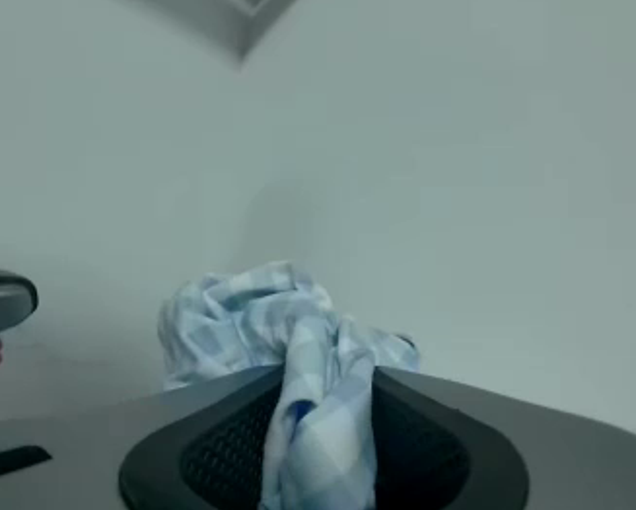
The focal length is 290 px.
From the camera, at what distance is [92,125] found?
0.42 meters

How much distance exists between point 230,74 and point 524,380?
82.7 centimetres

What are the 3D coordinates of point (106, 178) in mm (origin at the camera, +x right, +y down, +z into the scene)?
(-391, -131, 464)

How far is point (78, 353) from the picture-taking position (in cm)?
45.5

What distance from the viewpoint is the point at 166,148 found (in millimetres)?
549

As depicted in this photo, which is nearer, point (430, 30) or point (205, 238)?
point (430, 30)

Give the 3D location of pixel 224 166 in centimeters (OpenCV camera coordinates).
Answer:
(-21.8, -20.1, 64.4)

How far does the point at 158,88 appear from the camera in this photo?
1.661ft

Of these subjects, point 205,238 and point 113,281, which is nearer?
point 113,281

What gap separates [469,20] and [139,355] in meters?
0.85

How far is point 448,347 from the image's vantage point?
0.35 meters

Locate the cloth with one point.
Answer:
[306, 497]

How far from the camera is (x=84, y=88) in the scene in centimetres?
39.5

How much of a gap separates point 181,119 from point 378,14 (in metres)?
0.45

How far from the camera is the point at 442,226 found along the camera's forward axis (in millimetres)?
357

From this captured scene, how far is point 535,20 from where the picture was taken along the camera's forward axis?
267 millimetres

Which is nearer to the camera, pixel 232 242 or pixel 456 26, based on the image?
pixel 456 26

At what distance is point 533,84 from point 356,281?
363mm
